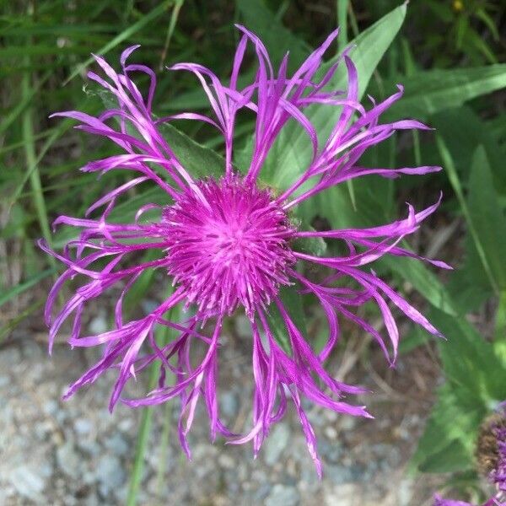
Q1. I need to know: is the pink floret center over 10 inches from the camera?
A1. No

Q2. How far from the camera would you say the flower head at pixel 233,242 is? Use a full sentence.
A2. As far as I can tell, the flower head at pixel 233,242 is 5.6 inches from the camera.

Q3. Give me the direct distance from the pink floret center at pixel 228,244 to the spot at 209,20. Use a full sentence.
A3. The direct distance between the pink floret center at pixel 228,244 and the spot at 209,20 works out to 2.7 inches.

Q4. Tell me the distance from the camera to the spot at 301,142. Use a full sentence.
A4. The camera sees the spot at 301,142 at a depth of 6.0 inches.

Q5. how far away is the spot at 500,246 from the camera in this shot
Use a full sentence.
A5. From the viewpoint of this photo, the spot at 500,246 is 6.7 inches away.

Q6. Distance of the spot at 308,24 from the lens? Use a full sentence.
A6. Relative to the camera, the spot at 308,24 sits at a depth of 7.7 inches.

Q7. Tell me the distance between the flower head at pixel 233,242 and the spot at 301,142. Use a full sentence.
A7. The Euclidean distance from the flower head at pixel 233,242 to the spot at 301,142 measures 0.8 inches.

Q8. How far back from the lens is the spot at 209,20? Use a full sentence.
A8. The distance from the camera to the spot at 209,20 is 7.8 inches.

